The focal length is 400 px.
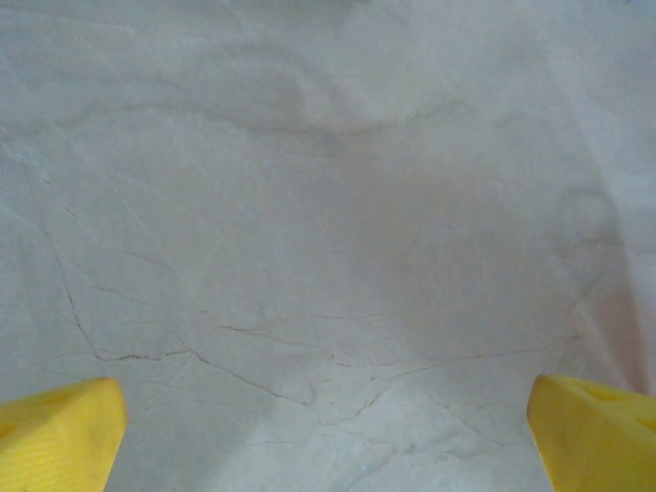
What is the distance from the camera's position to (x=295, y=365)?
0.191m

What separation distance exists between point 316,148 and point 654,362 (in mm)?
315

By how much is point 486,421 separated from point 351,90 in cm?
21.4

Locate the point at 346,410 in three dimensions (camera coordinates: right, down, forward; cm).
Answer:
(1.2, 8.0, 19.6)

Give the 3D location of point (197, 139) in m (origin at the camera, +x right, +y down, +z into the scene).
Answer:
(-0.062, -0.053, 0.199)

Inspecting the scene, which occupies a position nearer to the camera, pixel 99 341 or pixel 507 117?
pixel 99 341

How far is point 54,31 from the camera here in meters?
0.184

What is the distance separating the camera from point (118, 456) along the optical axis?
15.2cm

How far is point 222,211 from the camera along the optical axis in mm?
195

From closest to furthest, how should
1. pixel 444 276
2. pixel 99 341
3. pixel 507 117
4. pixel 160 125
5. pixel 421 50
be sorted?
pixel 99 341 < pixel 160 125 < pixel 444 276 < pixel 421 50 < pixel 507 117

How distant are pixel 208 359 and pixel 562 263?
0.261 metres

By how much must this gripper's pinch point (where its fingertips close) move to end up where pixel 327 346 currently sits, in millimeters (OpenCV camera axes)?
(2, 14, 107)

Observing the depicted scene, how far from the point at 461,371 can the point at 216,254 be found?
0.502 feet

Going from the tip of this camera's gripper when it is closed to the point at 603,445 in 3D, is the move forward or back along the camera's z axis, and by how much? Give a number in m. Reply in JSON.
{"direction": "back", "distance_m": 0.022}

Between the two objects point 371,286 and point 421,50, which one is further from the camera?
point 421,50

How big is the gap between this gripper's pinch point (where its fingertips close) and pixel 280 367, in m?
0.099

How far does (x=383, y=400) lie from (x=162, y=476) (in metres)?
0.107

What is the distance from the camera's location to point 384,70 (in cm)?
27.0

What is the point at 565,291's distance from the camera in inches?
11.43

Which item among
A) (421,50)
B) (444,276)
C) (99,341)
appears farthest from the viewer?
(421,50)

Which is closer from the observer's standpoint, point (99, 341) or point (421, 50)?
point (99, 341)

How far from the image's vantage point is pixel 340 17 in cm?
26.6

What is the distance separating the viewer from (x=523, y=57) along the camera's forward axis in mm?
350

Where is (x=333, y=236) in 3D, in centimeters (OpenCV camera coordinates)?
(0.6, -0.6, 21.9)

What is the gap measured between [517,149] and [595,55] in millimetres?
204

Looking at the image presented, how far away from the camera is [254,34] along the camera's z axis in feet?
0.760

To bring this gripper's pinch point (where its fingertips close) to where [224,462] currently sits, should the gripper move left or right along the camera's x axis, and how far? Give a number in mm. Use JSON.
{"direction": "left", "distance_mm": 41}
